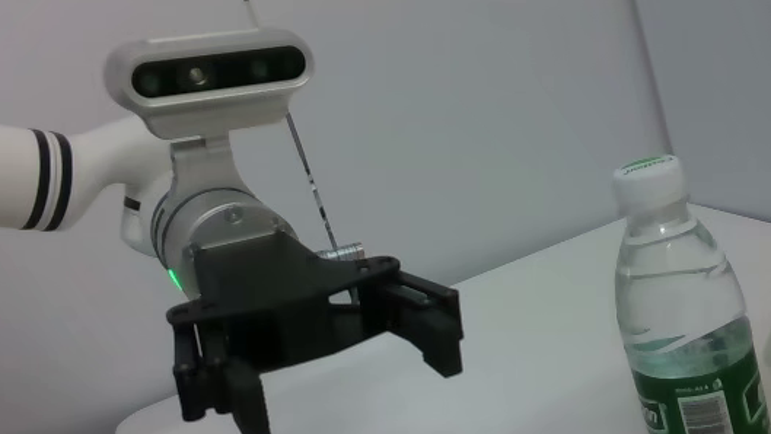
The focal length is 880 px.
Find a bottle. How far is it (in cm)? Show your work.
Location: (684, 325)
Opposite edges: (627, 353), (747, 325)
Span in pixels = √((747 - 627)² + (353 - 325)²) = 123 px
Actual span ≈ 5.7 cm
Distance from the camera = focal length · actual span / span in pixels = 880 · 5.7 / 123 = 40.8 cm
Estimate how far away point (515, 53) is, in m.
0.870
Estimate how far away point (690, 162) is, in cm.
89.7
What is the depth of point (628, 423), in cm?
54.7
